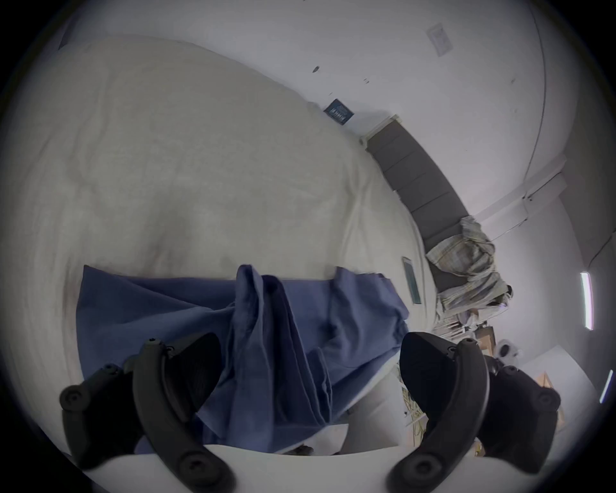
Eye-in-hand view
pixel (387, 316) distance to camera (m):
0.255
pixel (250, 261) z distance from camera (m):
0.196
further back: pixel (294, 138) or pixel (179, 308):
pixel (294, 138)
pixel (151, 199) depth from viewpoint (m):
0.136
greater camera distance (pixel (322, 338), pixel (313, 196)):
pixel (313, 196)
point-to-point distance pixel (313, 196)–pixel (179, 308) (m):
0.285
